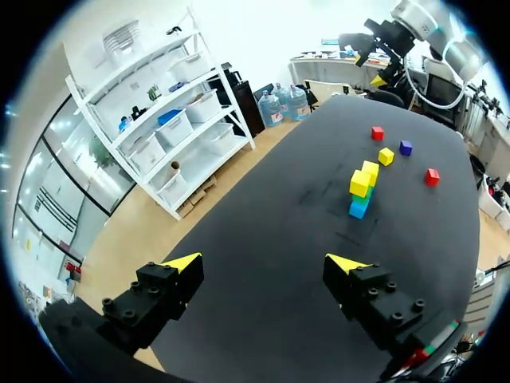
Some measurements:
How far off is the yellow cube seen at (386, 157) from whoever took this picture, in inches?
13
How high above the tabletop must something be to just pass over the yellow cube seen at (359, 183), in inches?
3
